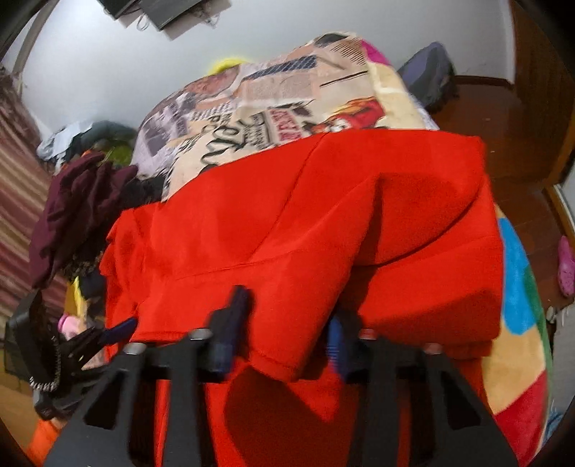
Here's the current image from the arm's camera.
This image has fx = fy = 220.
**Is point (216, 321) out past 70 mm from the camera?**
yes

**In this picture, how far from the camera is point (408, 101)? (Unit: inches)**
About 13.5 in from the camera.

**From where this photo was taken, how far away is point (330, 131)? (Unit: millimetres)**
337 mm.

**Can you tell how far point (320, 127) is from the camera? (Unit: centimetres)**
Its depth is about 35.1 cm.

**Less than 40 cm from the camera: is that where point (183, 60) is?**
no

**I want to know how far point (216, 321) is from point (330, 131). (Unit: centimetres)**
That's roughly 34.9 cm.

